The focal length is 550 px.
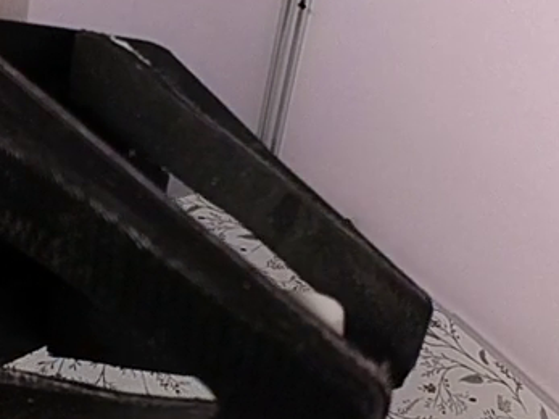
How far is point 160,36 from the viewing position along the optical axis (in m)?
0.702

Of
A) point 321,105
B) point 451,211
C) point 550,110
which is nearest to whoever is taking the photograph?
point 550,110

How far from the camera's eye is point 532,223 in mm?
596

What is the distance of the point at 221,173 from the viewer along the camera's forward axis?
0.297 ft

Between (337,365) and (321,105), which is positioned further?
(321,105)

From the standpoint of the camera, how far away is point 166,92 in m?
0.094

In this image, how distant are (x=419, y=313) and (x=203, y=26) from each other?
2.370 ft

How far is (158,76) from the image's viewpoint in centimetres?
9.5

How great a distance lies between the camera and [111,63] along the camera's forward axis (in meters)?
0.098

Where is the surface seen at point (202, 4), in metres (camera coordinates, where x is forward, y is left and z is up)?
(0.716, 0.105, 0.283)

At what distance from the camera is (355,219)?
0.821 metres

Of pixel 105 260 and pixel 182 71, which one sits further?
pixel 182 71

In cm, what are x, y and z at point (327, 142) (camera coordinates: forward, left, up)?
(83.1, -7.3, 10.2)

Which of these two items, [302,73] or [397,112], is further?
[302,73]

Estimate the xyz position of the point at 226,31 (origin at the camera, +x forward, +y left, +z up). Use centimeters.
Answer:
(76.5, 7.6, 25.8)

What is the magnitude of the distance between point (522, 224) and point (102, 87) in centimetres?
60.1

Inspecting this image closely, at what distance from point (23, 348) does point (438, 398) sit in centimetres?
54.1

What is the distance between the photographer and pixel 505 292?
64.2cm

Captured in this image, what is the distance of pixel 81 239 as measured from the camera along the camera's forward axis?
48 millimetres

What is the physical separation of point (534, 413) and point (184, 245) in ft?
2.084

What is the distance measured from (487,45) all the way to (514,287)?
0.293 metres

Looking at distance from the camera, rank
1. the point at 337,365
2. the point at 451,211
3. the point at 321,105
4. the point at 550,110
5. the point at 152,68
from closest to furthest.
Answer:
1. the point at 337,365
2. the point at 152,68
3. the point at 550,110
4. the point at 451,211
5. the point at 321,105

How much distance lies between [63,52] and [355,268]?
0.221ft
